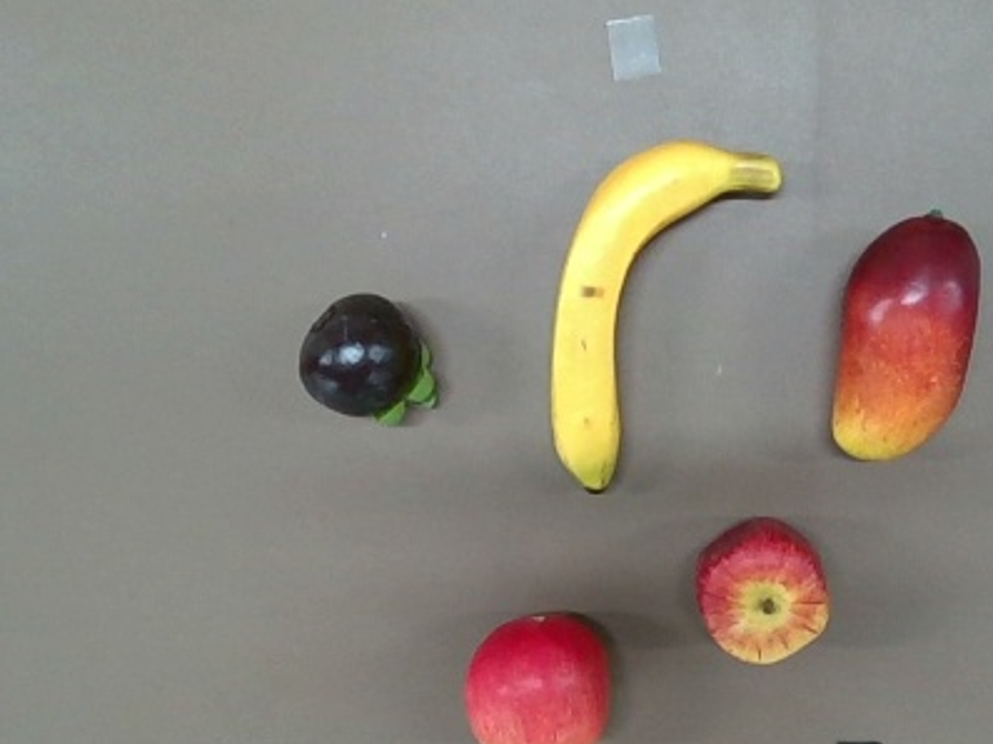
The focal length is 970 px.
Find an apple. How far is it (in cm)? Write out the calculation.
Location: (762, 577)
Opposite edges: (730, 527), (793, 652)
Apparent size = √((793 - 730)² + (652 - 527)²) = 140 px
Physical size ≈ 6.9 cm
Distance = focal length × physical size / apparent size = 970 × 6.9 / 140 = 47.8 cm
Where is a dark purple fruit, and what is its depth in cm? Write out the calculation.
Location: (363, 360)
Opposite edges: (300, 357), (427, 357)
Apparent size = 427 - 300 = 127 px
Physical size ≈ 6.2 cm
Distance = focal length × physical size / apparent size = 970 × 6.2 / 127 = 47.4 cm
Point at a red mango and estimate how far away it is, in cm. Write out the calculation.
Location: (911, 303)
Opposite edges: (896, 456), (918, 218)
Apparent size = √((918 - 896)² + (456 - 218)²) = 239 px
Physical size ≈ 11.3 cm
Distance = focal length × physical size / apparent size = 970 × 11.3 / 239 = 45.9 cm
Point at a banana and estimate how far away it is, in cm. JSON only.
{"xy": [667, 181], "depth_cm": 46.5}
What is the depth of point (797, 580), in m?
0.467
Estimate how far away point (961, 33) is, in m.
0.473
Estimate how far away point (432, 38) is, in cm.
49.5
